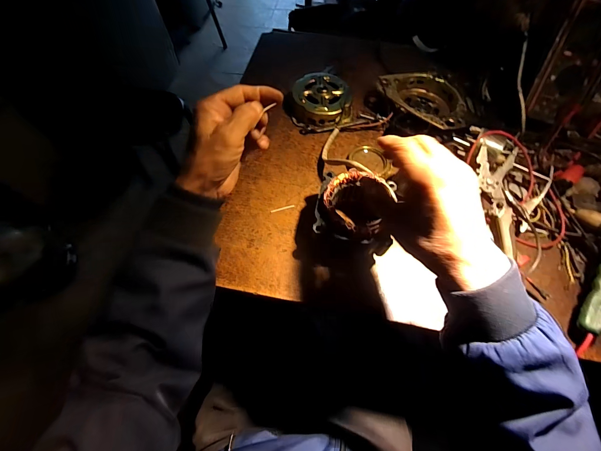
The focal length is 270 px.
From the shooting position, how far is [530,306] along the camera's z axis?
23.1cm

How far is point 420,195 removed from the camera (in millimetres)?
225

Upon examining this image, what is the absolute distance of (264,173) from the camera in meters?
0.454

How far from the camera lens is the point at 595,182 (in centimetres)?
43.5

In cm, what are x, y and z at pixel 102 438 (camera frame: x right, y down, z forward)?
(-16.8, 18.1, 23.4)

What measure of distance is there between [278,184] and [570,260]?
445 millimetres

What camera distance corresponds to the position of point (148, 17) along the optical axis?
1592 millimetres

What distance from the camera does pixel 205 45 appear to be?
2.059m

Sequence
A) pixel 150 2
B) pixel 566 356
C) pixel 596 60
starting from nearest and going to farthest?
pixel 566 356
pixel 596 60
pixel 150 2

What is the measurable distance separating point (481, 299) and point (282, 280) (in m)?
0.230

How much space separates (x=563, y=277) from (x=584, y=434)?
0.233m

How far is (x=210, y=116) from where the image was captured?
27.9 centimetres

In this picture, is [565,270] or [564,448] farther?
[565,270]

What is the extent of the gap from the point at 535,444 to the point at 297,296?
0.255m

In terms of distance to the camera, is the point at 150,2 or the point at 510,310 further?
the point at 150,2

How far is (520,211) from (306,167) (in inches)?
12.53

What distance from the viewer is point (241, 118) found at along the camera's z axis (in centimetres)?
27.1

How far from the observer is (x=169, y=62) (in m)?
1.795

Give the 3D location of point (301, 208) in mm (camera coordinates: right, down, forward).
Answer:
(2, -27, 427)

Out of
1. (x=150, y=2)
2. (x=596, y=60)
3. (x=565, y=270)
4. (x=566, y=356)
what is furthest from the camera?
(x=150, y=2)

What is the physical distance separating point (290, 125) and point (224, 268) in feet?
0.942

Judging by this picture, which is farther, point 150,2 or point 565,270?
point 150,2

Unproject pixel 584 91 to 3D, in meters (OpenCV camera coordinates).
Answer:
(0.477, -0.225, 0.462)
